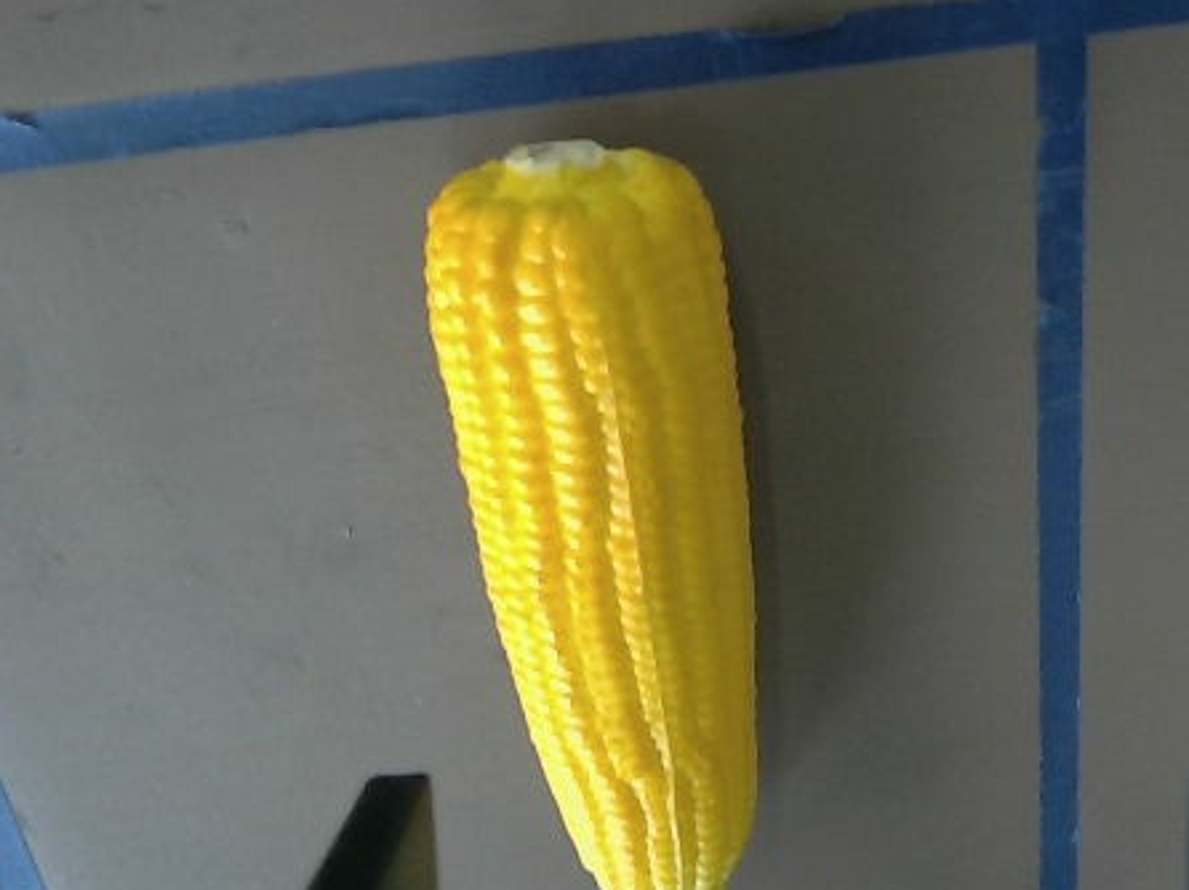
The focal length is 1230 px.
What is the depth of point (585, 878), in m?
0.294
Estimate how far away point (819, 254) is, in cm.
24.3
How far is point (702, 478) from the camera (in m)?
0.214
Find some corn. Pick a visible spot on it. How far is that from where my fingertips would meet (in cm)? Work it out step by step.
Where the fingertips would meet: pixel (801, 798), depth ≈ 16.0 cm
Corn: pixel (577, 291), depth ≈ 19.3 cm
Ahead = object depth - fingertip depth = 19.3 - 16.0 = 3.3 cm
Right of the fingertips ≈ -3.3 cm
Down from the fingertips ≈ -6.7 cm
Total distance = √(ahead² + right² + down²) = √(3.3² + (-3.3)² + (-6.7)²) = 8.2 cm
